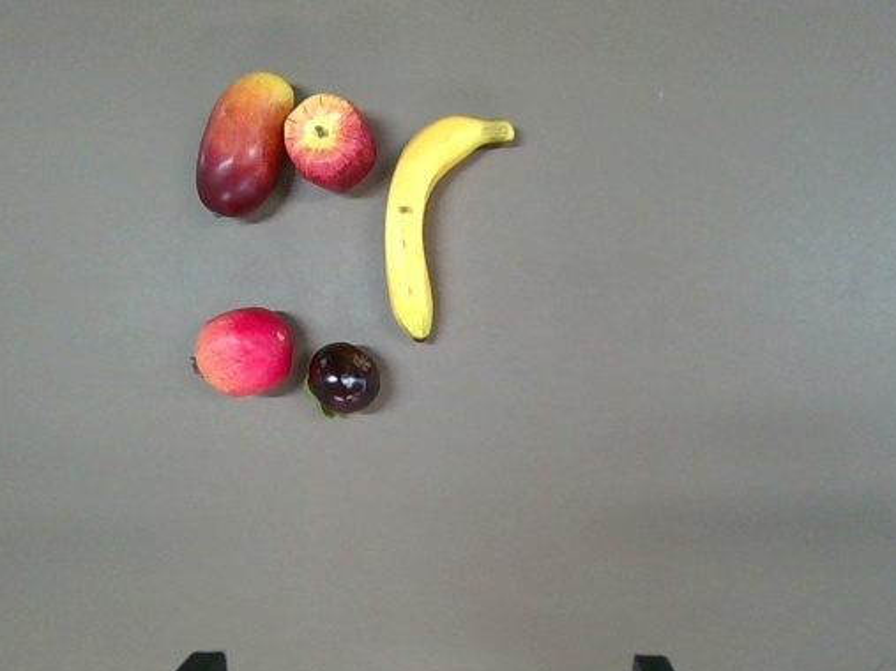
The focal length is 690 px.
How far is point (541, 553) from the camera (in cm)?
61.9
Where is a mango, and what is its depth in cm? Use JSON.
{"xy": [241, 145], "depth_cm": 54.2}
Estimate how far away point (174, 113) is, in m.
0.60
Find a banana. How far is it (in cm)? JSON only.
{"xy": [444, 142], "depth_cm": 54.7}
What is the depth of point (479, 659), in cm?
63.8
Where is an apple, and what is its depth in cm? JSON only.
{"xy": [331, 142], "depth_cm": 52.9}
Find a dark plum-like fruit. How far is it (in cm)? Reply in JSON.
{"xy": [343, 378], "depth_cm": 56.2}
